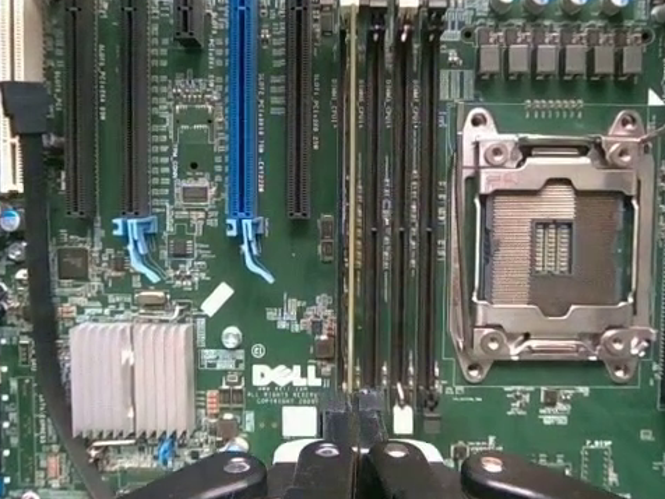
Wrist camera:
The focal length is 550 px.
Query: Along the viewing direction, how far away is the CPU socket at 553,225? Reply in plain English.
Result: The CPU socket at 553,225 appears at a camera distance of 20.5 cm.
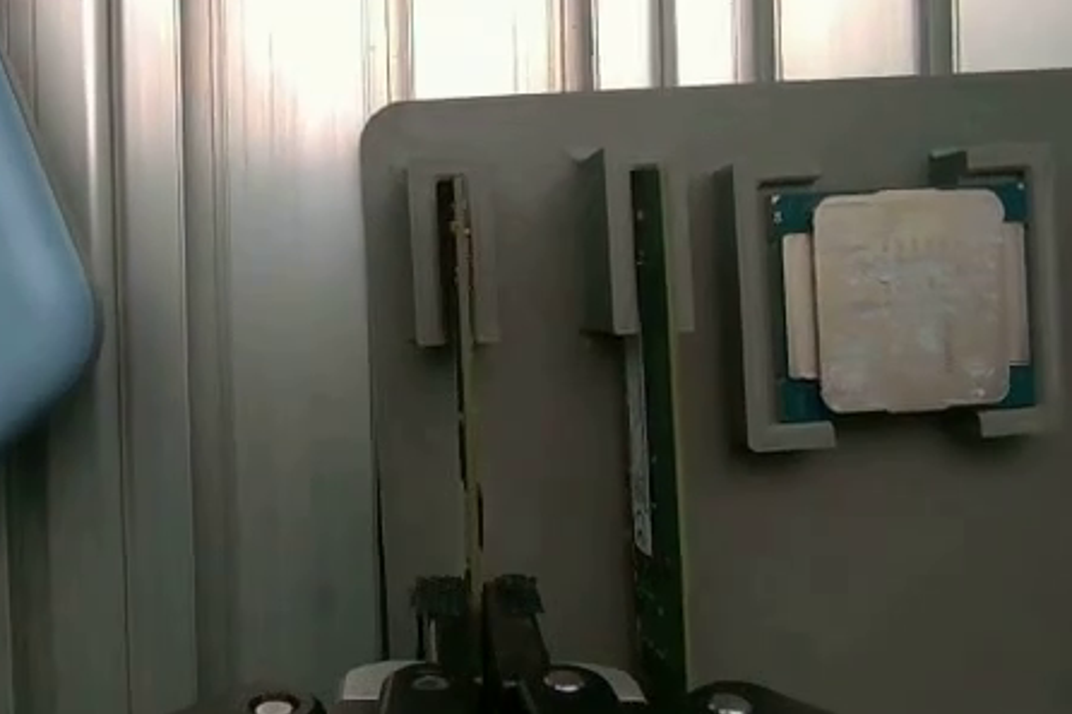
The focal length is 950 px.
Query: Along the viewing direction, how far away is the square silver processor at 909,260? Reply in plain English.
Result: The square silver processor at 909,260 appears at a camera distance of 18.4 cm.
